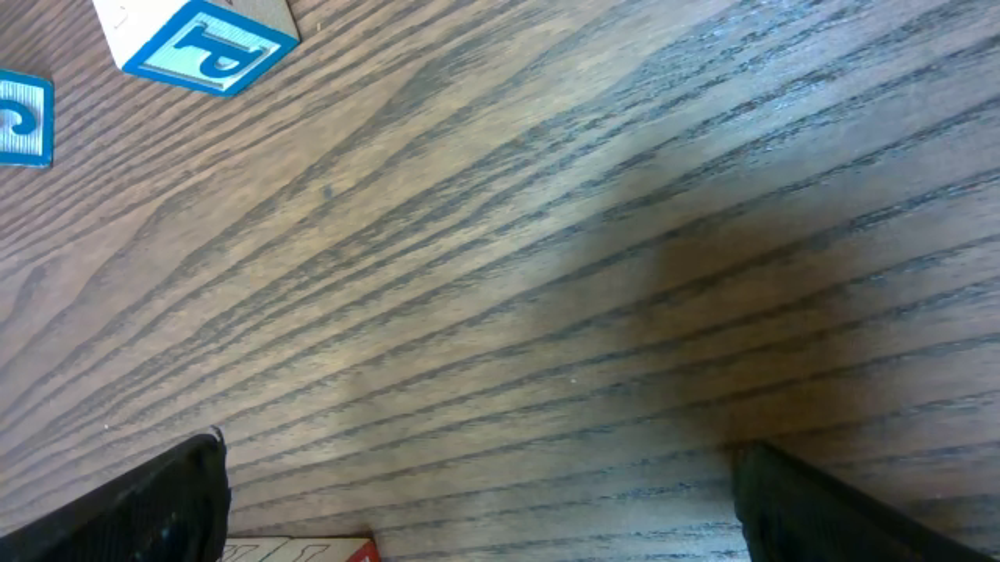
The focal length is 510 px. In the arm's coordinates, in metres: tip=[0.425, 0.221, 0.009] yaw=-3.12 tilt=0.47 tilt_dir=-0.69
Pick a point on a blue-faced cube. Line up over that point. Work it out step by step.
Blue-faced cube: at (39, 92)
Spot straight below the gripper: (530, 420)
Gap right in the picture: about -0.178 m
Gap up in the picture: about 0.087 m
Picture right, in the arm's axes = (cos(yaw), sin(yaw)) = (cos(-3.12), sin(-3.12)) = (-1.000, -0.022)
Picture up, in the arm's axes = (-sin(yaw), cos(yaw)) = (0.022, -1.000)
Move = gap right * picture right + gap up * picture up = -0.178 * (-1.000, -0.022) + 0.087 * (0.022, -1.000) = (0.180, -0.083) m
Target = tip + move = (0.425, 0.221) + (0.180, -0.083) = (0.605, 0.138) m
Length of the move = sqrt(0.180^2 + (-0.083)^2) = 0.198 m
Lined up already (within 0.02 m)? 0.198 >= 0.02, so no
